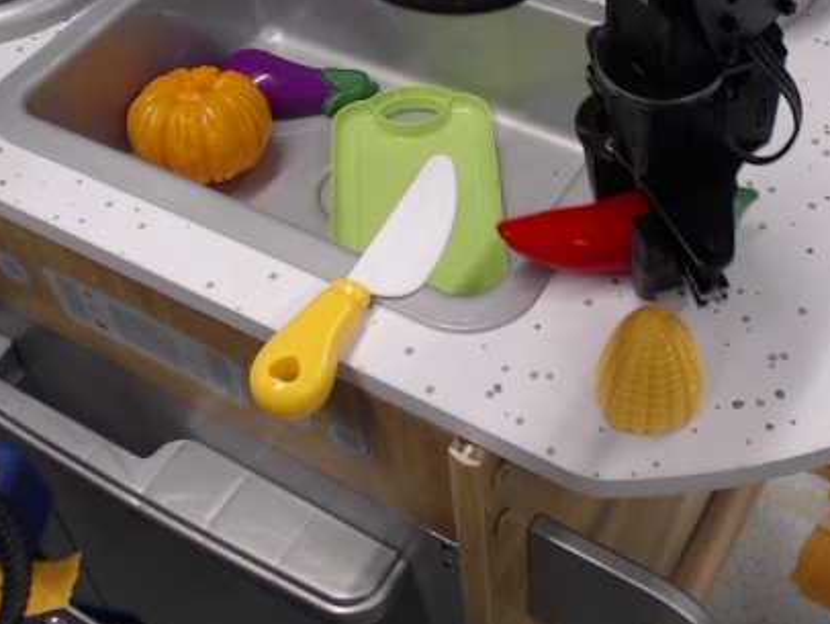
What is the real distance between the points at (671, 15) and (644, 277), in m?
0.115
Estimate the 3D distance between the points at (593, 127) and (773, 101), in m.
0.069
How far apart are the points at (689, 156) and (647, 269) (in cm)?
4.2
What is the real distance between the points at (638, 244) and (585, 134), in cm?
5.0
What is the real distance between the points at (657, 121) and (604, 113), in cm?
5.6
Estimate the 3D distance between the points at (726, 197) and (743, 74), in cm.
4.3
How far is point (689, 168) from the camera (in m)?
0.395
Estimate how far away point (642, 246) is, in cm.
40.3
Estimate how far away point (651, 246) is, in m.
0.397
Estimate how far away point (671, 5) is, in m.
0.330
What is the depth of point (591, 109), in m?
0.428
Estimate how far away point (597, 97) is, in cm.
43.0
